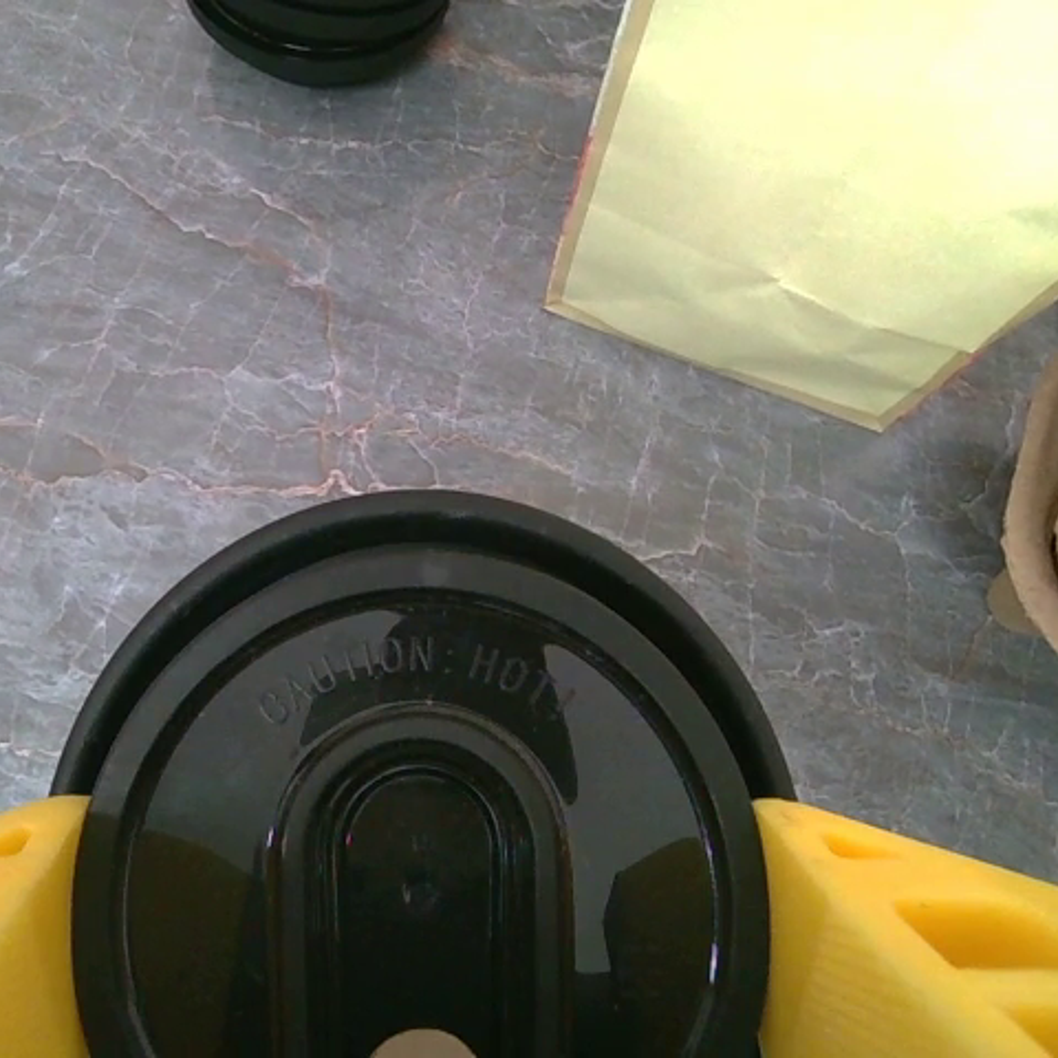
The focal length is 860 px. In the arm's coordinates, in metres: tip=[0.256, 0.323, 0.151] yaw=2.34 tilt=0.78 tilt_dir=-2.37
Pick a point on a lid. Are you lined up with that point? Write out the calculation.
Lid: pixel (406, 770)
Going straight down, the gripper lands at: (431, 845)
Error right in the picture ≈ -0.003 m
Error up in the picture ≈ 0.007 m
Picture right, in the arm's axes = (cos(yaw), sin(yaw)) = (cos(2.34), sin(2.34)) = (-0.696, 0.718)
Picture up, in the arm's axes = (-sin(yaw), cos(yaw)) = (-0.718, -0.696)
Move = error right × picture right + error up × picture up = -0.003 × (-0.696, 0.718) + 0.007 × (-0.718, -0.696) = (-0.003, -0.007) m
Target = tip + move = (0.256, 0.323) + (-0.003, -0.007) = (0.253, 0.316) m
Distance to move = √((-0.003)² + (-0.007)²) = 0.008 m
Lined up (within 0.02 m)? 0.008 < 0.02, so yes
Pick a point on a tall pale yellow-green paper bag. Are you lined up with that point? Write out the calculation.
Tall pale yellow-green paper bag: pixel (832, 192)
Going straight down, the gripper lands at: (431, 845)
Error right in the picture ≈ 0.086 m
Error up in the picture ≈ 0.127 m
Picture right, in the arm's axes = (cos(yaw), sin(yaw)) = (cos(2.34), sin(2.34)) = (-0.696, 0.718)
Picture up, in the arm's axes = (-sin(yaw), cos(yaw)) = (-0.718, -0.696)
Move = error right × picture right + error up × picture up = 0.086 × (-0.696, 0.718) + 0.127 × (-0.718, -0.696) = (-0.151, -0.027) m
Target = tip + move = (0.256, 0.323) + (-0.151, -0.027) = (0.105, 0.296) m
Distance to move = √((-0.151)² + (-0.027)²) = 0.153 m
Lined up (within 0.02 m)? 0.153 ≥ 0.02, so no
